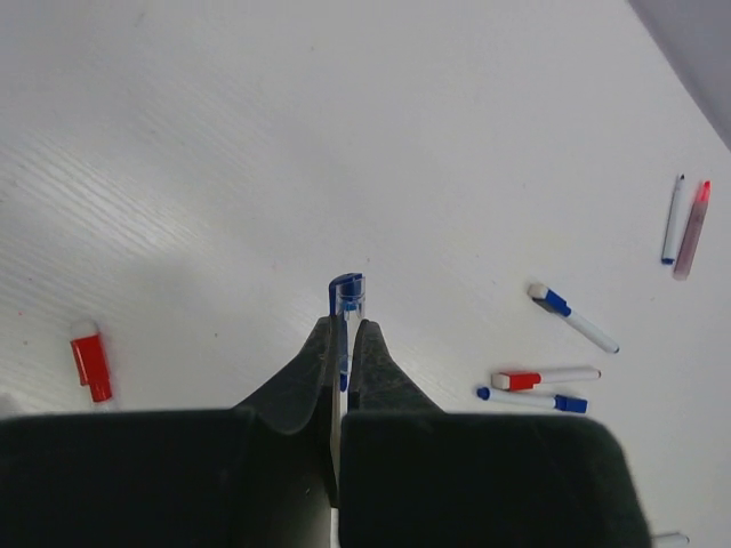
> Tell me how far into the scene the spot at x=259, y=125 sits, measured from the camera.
about 10.1 in
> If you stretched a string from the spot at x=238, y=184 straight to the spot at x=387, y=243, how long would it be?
about 3.9 in
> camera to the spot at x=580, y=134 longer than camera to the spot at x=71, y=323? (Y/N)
Y
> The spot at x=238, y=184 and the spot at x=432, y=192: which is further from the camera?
the spot at x=432, y=192
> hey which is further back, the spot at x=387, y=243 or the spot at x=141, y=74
the spot at x=387, y=243
